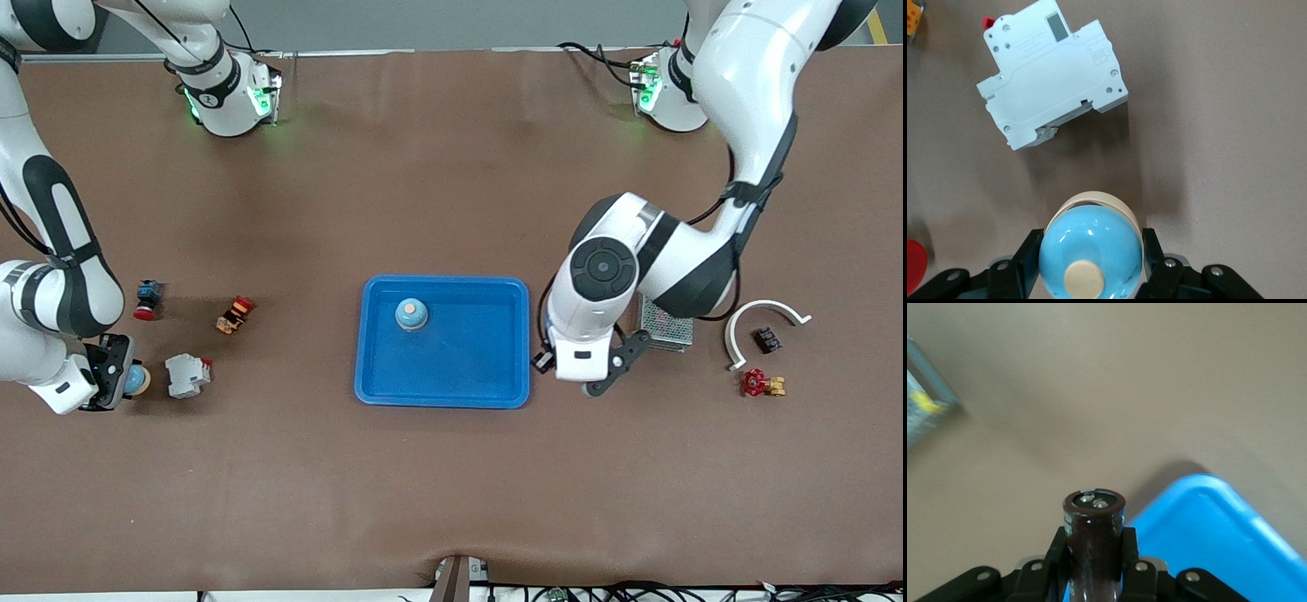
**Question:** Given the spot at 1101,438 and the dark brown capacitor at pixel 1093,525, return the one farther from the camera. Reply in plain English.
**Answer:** The spot at 1101,438 is more distant.

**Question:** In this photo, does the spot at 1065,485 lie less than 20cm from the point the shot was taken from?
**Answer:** no

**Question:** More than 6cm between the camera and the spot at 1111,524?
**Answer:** yes

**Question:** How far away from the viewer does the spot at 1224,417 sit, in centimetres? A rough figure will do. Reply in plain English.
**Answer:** I'd say 30cm.

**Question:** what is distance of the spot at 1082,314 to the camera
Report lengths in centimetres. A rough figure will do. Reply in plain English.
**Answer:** About 29cm.

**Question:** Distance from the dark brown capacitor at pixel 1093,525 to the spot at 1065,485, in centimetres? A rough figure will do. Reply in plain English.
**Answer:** Around 20cm, point to point.

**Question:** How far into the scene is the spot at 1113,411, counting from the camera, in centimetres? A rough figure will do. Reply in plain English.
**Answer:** The depth is 31cm.

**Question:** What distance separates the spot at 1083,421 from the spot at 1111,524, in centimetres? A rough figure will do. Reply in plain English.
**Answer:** Estimated: 19cm.

